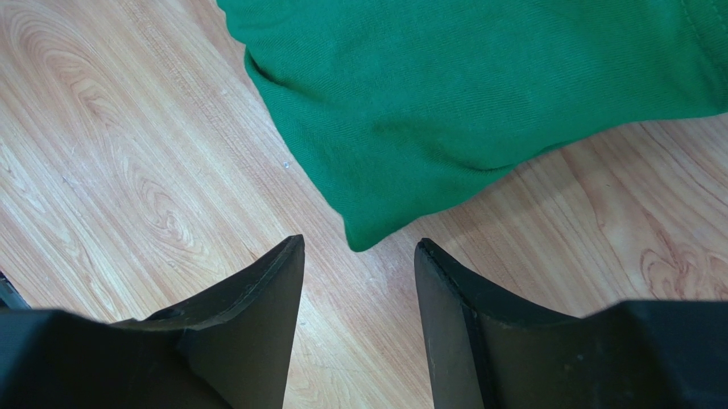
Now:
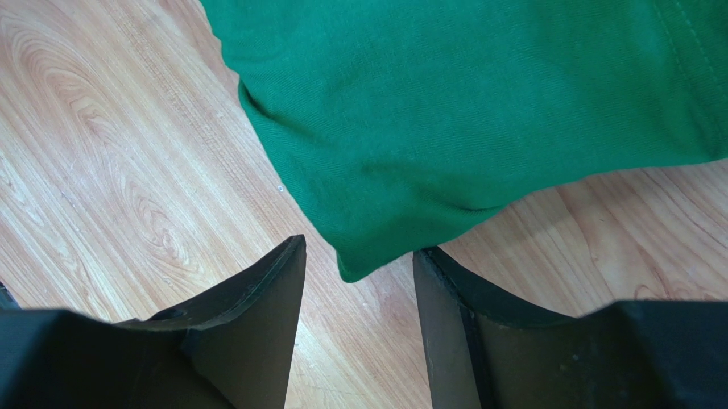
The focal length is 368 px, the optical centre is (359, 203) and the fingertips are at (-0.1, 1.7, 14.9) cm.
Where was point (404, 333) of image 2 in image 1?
[411, 308]
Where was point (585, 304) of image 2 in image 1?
[592, 271]
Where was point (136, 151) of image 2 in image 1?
[138, 132]
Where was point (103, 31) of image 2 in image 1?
[103, 10]
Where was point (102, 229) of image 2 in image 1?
[104, 213]
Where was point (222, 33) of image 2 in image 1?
[228, 1]
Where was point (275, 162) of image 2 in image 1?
[283, 131]
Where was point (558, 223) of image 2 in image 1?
[564, 190]
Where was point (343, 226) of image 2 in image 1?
[353, 192]
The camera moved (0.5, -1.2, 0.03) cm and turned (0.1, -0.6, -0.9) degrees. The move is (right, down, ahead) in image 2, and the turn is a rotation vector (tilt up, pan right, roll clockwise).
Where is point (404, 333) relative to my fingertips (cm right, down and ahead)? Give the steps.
Match in image 1: (411, 308)
Lens distortion: small
Corrected for the turn = (411, 308) rotated by (-0.1, 0.6, 0.9) degrees = (413, 310)
Disparity in y = 310 − 333 = -23 px
Pixels from centre = 310 − 203 = 107 px
Depth = (focal length × move down − pixels from centre × move ahead) ÷ disparity = (368 × (-1.2) − 107 × 0.03) ÷ (-23) = (-441.6 − 3.21) ÷ (-23) = -444.81 ÷ (-23) = 19.3 cm
Right of the camera = (x − centre x) × depth ÷ focal length = (404 − 359) × 19.3 ÷ 368 = 2.4 cm
Down from the camera = (y − centre y) × depth ÷ focal length = (333 − 203) × 19.3 ÷ 368 = 6.8 cm
From the fingertips = (right, down, depth) − fingertips = (2.4, 6.8, 19.3) − (-0.1, 1.7, 14.9) = (2.5, 5.1, 4.4) cm
If I closed now, would that point be between the fingertips? no
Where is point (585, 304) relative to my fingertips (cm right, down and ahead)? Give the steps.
Match in image 1: (592, 271)
Lens distortion: small
Corrected for the turn = (592, 271) rotated by (-0.1, 0.6, 0.9) degrees = (596, 276)
Disparity in y = 276 − 304 = -28 px
Pixels from centre = 276 − 203 = 73 px
Depth = (focal length × move down − pixels from centre × move ahead) ÷ disparity = (368 × (-1.2) − 73 × 0.03) ÷ (-28) = (-441.6 − 2.19) ÷ (-28) = -443.79 ÷ (-28) = 15.8 cm
Right of the camera = (x − centre x) × depth ÷ focal length = (585 − 359) × 15.8 ÷ 368 = 9.7 cm
Down from the camera = (y − centre y) × depth ÷ focal length = (304 − 203) × 15.8 ÷ 368 = 4.3 cm
From the fingertips = (right, down, depth) − fingertips = (9.7, 4.3, 15.8) − (-0.1, 1.7, 14.9) = (9.8, 2.6, 0.9) cm
If I closed now, would that point be between the fingertips? no
